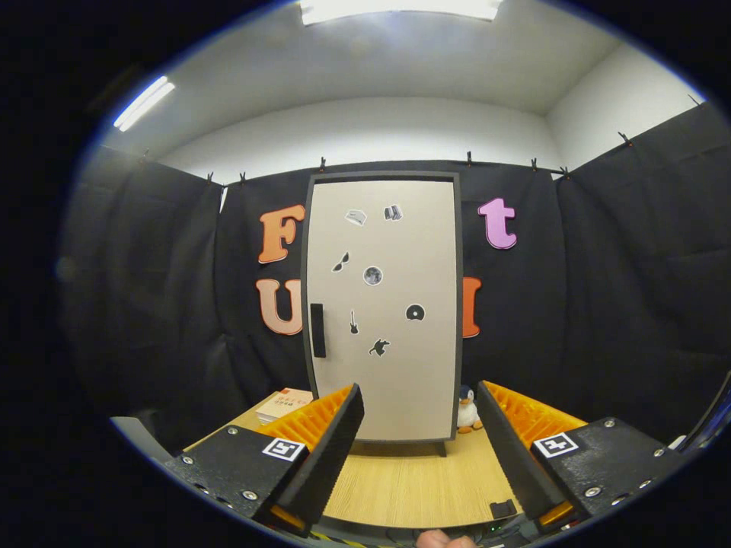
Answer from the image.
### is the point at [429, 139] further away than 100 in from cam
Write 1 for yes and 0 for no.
0

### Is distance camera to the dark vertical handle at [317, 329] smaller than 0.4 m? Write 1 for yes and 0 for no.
0

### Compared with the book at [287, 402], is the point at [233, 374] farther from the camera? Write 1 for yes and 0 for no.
1

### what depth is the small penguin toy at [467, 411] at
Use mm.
624 mm

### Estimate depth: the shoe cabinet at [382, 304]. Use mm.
543 mm

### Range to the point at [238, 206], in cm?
126.9 cm

